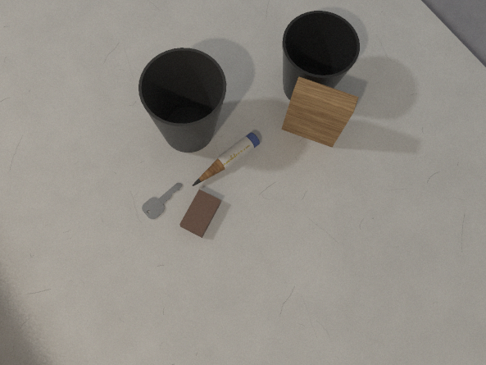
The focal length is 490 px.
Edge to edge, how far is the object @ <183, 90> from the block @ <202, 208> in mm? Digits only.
48
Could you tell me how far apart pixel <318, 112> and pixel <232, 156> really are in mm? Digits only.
110
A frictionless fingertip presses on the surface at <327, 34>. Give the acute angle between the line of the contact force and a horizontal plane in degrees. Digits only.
8
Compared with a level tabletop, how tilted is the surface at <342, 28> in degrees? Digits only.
82
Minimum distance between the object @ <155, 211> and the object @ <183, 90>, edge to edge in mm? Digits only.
38
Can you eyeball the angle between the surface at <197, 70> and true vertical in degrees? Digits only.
7
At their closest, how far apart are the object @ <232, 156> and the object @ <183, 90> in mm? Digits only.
21
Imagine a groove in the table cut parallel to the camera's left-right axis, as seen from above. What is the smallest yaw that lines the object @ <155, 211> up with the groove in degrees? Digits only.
43
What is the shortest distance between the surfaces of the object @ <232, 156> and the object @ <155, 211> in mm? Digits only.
14
